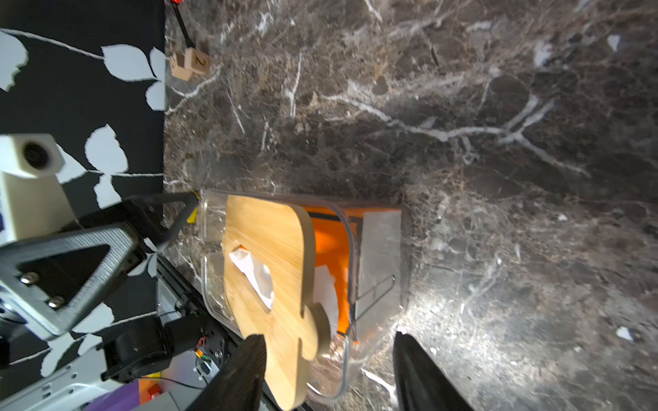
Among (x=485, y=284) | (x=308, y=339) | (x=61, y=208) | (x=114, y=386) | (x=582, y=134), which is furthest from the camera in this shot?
(x=114, y=386)

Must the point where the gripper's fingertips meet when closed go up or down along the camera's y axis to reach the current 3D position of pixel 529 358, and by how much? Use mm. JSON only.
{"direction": "down", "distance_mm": 46}

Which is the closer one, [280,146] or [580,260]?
[580,260]

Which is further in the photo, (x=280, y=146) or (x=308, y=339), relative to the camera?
(x=280, y=146)

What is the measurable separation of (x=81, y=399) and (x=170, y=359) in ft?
0.36

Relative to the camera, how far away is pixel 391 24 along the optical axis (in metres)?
0.21

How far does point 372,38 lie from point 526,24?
0.392ft

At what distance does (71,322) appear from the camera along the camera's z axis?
0.16 meters

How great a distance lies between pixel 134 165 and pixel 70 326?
567 millimetres

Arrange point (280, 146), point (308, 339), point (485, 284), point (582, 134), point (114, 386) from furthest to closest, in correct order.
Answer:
1. point (114, 386)
2. point (280, 146)
3. point (485, 284)
4. point (582, 134)
5. point (308, 339)

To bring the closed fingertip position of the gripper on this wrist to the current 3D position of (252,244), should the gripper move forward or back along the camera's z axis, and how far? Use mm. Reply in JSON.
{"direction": "forward", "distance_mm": 79}

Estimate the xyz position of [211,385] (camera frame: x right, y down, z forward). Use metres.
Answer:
(-0.033, 0.047, 0.067)

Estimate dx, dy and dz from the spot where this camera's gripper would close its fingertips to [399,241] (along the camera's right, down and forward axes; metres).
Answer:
(0.067, -0.025, 0.117)

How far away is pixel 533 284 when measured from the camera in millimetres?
160

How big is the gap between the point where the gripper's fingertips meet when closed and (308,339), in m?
0.02

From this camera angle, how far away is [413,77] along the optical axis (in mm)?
202

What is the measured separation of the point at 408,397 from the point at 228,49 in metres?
0.47

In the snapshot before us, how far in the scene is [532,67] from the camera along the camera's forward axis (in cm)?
15.4

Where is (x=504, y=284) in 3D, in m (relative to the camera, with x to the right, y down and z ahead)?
(0.131, 0.050, 0.169)

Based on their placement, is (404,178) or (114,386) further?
(114,386)

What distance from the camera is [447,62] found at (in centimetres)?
18.5

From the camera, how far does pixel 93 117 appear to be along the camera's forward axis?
1.715 ft

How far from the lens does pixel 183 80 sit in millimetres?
498

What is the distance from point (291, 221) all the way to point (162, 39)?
735 millimetres

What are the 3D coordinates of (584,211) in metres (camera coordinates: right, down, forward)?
(0.161, 0.000, 0.143)

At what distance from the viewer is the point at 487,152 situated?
0.564 ft
